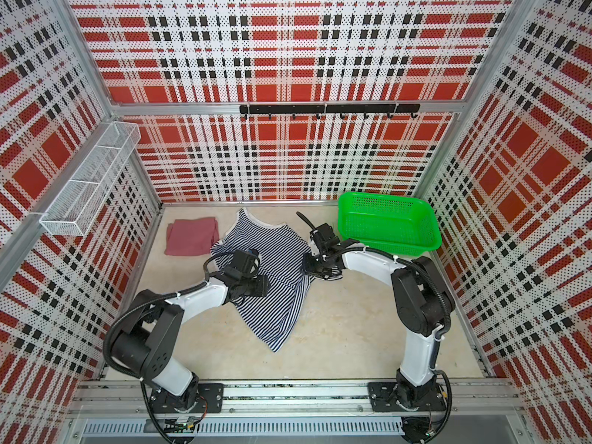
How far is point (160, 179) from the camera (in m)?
1.177
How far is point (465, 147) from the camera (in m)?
0.950
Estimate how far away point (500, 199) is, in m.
0.802
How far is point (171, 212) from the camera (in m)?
1.217
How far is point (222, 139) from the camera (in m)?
1.036
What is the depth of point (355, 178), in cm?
120.3
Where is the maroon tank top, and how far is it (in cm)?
(200, 236), 109.1 cm
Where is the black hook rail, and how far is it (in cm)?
(390, 109), 90.7 cm
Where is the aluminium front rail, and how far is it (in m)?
(91, 399), 0.762 m
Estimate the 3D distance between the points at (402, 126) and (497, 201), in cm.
39.8
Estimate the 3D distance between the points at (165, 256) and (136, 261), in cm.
16.6
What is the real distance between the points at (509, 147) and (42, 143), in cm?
124.4
